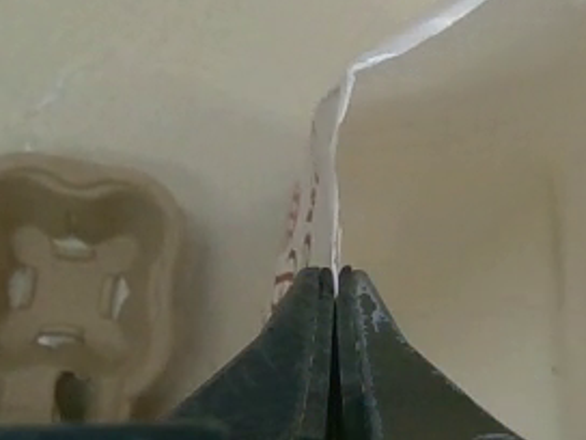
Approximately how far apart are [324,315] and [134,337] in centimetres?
27.7

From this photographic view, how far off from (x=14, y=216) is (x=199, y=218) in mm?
86

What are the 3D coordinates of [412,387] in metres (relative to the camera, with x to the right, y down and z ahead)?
(0.013, 0.018, 0.092)

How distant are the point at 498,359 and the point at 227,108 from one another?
0.602 ft

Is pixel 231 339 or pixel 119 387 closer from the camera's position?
pixel 119 387

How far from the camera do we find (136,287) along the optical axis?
1.276ft

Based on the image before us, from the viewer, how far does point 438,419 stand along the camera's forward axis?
0.08m

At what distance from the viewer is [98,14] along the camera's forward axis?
1.413 feet

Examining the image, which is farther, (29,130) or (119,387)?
(29,130)

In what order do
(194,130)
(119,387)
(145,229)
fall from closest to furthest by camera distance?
(119,387), (145,229), (194,130)

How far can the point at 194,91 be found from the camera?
1.418 ft

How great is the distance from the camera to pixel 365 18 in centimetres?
45.6

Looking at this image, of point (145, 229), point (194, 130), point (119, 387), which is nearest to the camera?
point (119, 387)

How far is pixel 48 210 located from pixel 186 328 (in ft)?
0.28

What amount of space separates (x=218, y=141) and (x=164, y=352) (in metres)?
0.12

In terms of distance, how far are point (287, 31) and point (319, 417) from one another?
38.0 cm

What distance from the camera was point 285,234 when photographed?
0.42m

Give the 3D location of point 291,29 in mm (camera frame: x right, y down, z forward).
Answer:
(0, -101, 448)

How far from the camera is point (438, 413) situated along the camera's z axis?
85mm

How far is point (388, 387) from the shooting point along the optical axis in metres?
0.09

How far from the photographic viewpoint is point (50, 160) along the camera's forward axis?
37.0 cm

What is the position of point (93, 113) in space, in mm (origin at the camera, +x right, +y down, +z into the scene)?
(-97, -53, 421)
